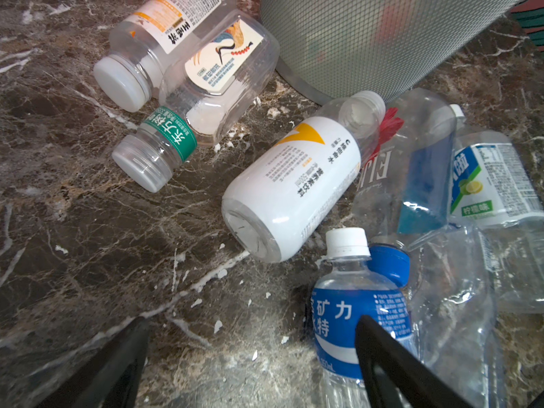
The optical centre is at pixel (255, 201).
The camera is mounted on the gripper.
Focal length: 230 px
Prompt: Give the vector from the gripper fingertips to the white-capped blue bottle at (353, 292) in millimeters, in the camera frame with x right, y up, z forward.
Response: (68, -8, 56)

